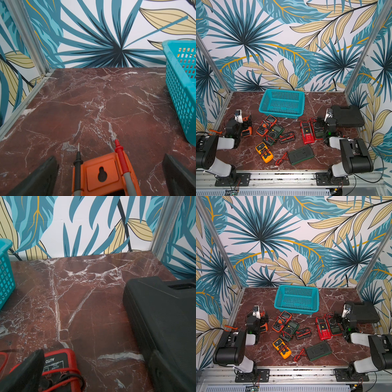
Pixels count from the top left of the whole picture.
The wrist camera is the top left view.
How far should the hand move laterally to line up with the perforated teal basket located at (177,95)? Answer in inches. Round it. Right by 5 in.
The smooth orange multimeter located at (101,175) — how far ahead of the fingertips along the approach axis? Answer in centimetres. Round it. Approximately 2 cm.
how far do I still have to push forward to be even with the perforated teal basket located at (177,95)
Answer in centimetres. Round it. Approximately 14 cm.
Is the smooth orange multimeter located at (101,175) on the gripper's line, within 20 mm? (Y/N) N.
